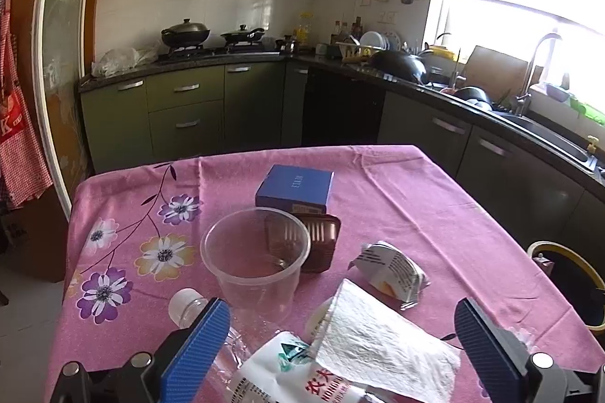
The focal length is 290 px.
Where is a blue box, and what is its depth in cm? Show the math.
Position in the image: (291, 189)
Opposite edges: (261, 184), (328, 194)
Size in the image = √((328 - 261)² + (194 - 184)²) = 68 px
Actual size ≈ 7.5 cm
Distance = focal length · actual size / size in the image = 290 · 7.5 / 68 = 32.0 cm
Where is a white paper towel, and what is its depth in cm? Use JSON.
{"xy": [362, 341], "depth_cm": 17.1}
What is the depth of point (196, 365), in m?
0.076
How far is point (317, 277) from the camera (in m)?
0.280
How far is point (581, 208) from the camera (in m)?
0.571
